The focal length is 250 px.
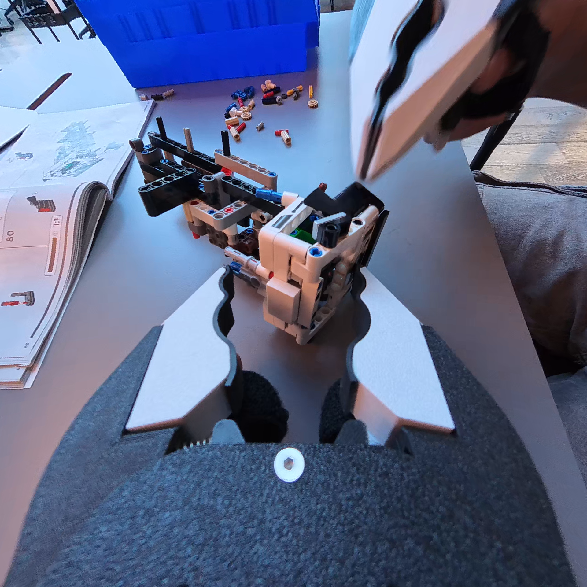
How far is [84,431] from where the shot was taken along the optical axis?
0.06 m

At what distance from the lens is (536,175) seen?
116.6 centimetres

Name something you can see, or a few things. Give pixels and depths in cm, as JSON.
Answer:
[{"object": "blue bin", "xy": [206, 41], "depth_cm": 32.2}, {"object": "thin black panel", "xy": [359, 193], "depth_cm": 12.7}, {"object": "white cab", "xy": [286, 254], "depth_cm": 10.8}, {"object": "open instruction booklet", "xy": [47, 222], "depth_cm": 21.9}]

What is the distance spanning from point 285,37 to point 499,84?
0.32m

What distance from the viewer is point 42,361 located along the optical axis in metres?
0.18

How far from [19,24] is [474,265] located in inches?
220.43

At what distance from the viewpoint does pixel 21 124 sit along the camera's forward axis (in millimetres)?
350

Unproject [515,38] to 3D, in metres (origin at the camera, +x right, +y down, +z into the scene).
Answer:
(0.098, -0.113, 0.109)

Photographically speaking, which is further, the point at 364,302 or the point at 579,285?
the point at 579,285

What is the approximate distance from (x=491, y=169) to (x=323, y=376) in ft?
5.16

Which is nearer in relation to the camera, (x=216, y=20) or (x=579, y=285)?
(x=216, y=20)

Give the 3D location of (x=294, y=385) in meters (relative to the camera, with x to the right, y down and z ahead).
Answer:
(0.001, 0.059, 0.157)

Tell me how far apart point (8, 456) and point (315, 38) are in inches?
19.91

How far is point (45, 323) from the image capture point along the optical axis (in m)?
0.19

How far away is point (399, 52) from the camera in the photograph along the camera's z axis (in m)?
0.12

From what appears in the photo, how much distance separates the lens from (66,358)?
18.0 cm

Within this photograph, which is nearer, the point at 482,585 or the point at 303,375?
the point at 482,585

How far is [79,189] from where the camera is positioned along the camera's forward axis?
0.23 m
